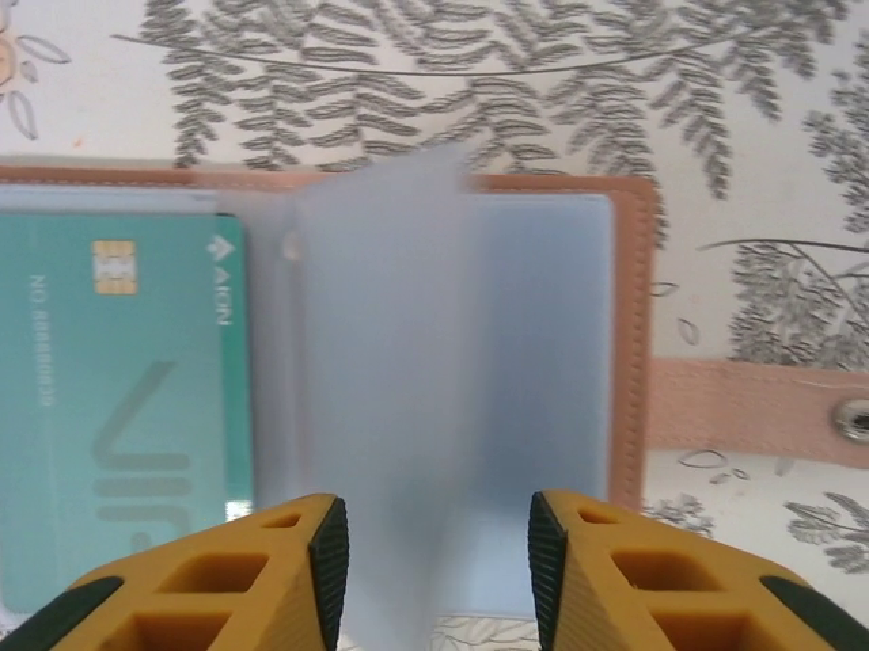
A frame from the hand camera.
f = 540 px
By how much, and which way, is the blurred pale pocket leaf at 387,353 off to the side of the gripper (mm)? left 12 mm
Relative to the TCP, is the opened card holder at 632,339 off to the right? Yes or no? yes
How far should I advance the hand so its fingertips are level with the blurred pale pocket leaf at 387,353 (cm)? 3.8 cm
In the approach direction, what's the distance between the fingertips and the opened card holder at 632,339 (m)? 0.042 m
